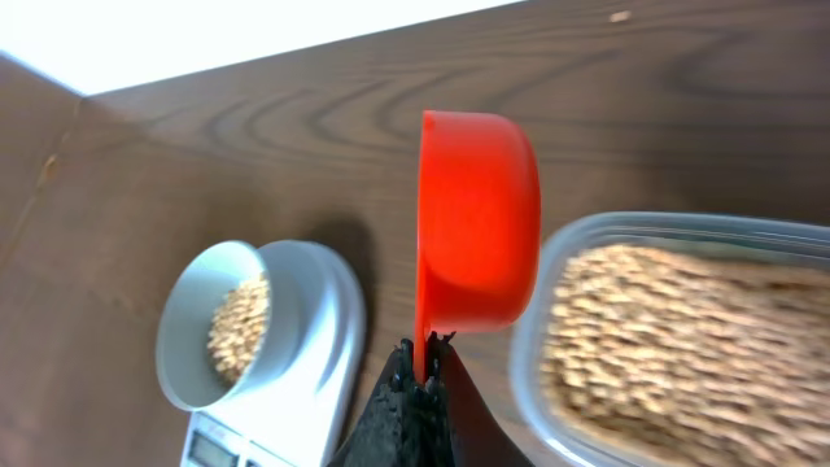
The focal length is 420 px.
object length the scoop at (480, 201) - 5.3 centimeters.
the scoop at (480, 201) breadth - 2.7 centimeters.
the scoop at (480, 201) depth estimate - 9.1 centimeters.
